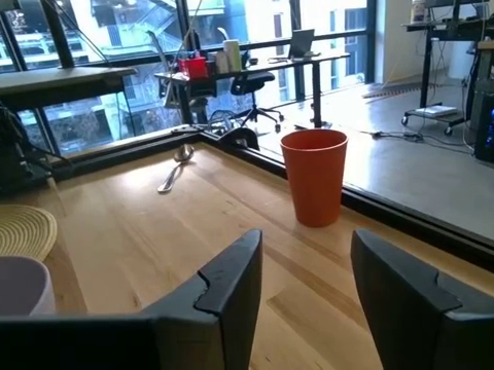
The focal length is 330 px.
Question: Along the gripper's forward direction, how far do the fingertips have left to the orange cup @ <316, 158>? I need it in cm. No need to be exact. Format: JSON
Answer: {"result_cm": 25}

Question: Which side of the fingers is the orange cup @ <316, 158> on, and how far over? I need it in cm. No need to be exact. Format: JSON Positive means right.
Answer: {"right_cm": 3}

